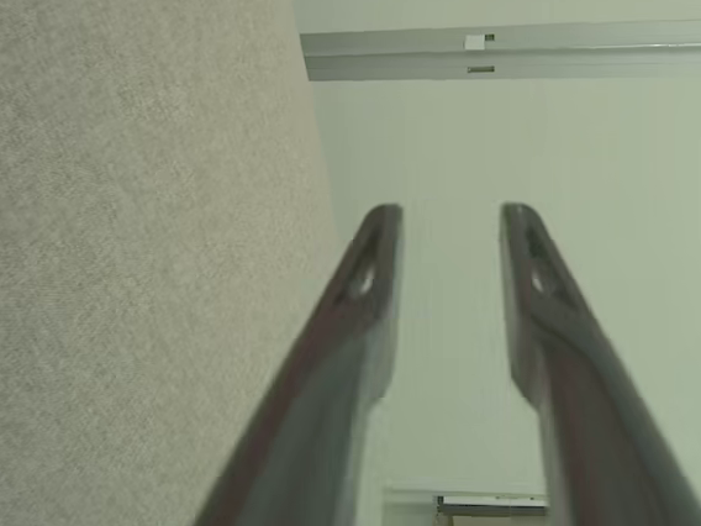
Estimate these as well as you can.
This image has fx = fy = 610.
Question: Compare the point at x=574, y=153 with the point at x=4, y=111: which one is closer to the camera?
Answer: the point at x=4, y=111

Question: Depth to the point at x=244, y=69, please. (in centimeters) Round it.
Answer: 31 cm

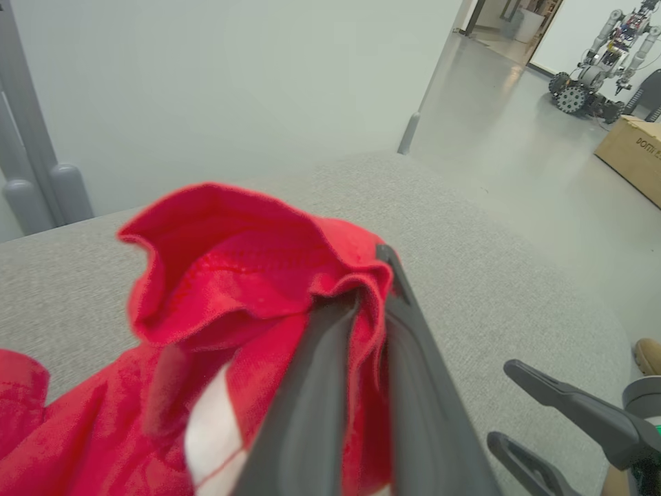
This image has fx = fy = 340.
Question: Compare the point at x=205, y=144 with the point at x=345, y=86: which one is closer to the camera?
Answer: the point at x=205, y=144

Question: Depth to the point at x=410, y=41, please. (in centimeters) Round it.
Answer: 86 cm

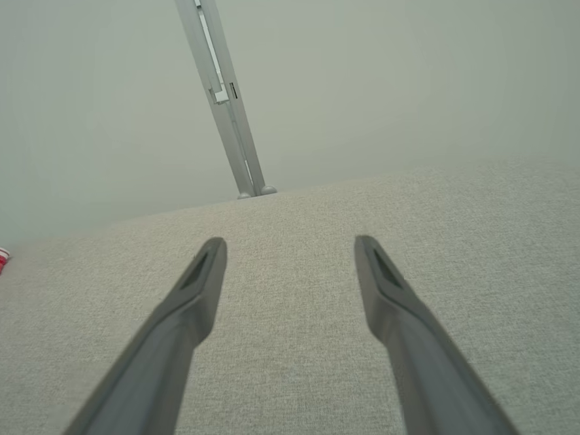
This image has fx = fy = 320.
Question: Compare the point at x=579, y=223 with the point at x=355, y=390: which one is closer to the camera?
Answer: the point at x=355, y=390

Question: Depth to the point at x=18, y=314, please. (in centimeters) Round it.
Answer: 35 cm

